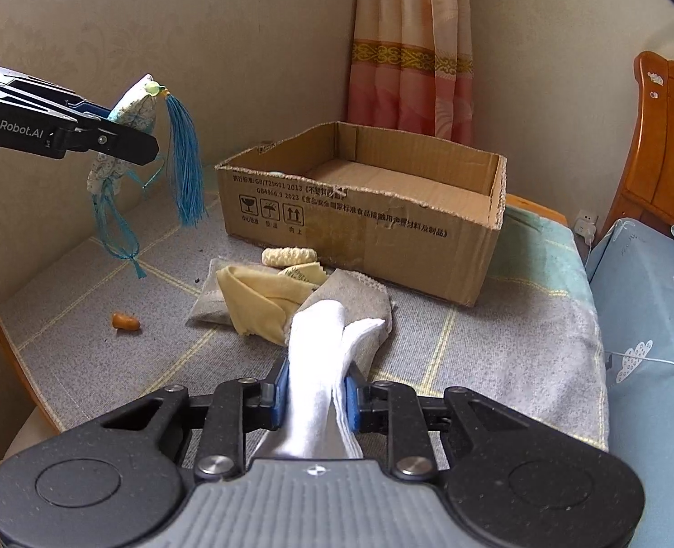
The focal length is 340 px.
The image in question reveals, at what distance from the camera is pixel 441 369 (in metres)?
0.218

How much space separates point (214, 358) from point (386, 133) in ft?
1.243

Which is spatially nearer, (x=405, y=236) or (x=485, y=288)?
(x=405, y=236)

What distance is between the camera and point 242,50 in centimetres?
47.9

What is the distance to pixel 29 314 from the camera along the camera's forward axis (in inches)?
8.98

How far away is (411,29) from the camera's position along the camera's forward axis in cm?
68.1

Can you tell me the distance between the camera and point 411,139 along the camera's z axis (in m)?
0.435

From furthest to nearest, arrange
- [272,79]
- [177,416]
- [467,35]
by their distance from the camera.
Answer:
[467,35] → [272,79] → [177,416]

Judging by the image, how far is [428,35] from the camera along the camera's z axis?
0.687 meters

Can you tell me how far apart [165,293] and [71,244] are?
0.210m

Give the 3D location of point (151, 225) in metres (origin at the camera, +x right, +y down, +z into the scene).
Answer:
(-0.220, -0.061, 0.357)

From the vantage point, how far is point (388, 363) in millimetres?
221

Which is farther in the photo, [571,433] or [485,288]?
[485,288]

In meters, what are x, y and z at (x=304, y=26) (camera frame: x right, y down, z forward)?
(-0.061, -0.543, 0.591)

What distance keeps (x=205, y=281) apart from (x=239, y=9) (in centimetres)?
48.8

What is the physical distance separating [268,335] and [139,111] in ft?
0.518

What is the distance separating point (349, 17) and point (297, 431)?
0.977 metres

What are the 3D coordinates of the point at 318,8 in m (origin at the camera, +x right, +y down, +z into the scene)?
(-0.031, -0.616, 0.602)

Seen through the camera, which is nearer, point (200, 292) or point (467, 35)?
point (200, 292)

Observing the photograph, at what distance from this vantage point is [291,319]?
22.7 centimetres

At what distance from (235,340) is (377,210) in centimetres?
14.0

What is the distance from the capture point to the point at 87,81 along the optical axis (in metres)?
0.272

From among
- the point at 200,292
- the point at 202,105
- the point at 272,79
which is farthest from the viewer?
the point at 272,79
